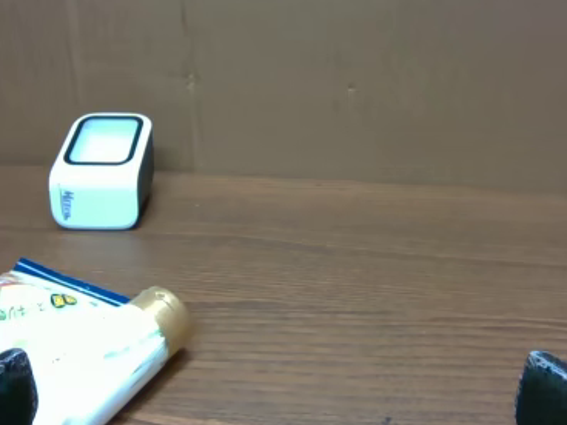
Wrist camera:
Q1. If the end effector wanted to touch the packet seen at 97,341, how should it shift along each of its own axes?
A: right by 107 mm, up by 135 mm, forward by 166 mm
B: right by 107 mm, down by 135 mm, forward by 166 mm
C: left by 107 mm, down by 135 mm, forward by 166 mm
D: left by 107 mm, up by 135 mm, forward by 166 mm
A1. C

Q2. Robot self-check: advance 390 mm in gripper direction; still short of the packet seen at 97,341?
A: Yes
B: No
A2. B

